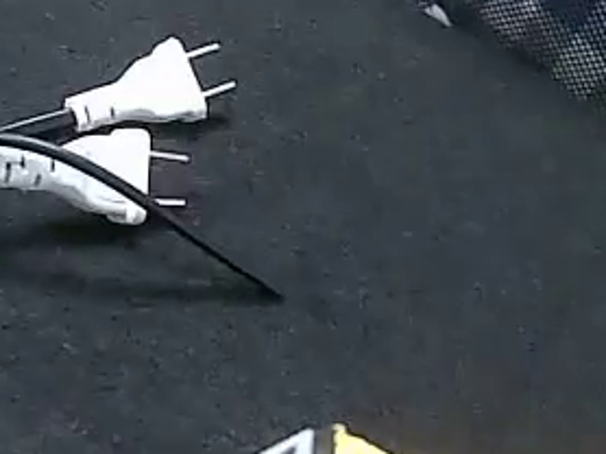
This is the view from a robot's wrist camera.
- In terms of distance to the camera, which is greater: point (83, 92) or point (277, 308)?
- point (83, 92)
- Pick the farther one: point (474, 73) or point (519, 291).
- point (474, 73)
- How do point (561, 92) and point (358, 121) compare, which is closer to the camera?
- point (358, 121)
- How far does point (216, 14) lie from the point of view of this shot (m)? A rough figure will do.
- approximately 0.36 meters
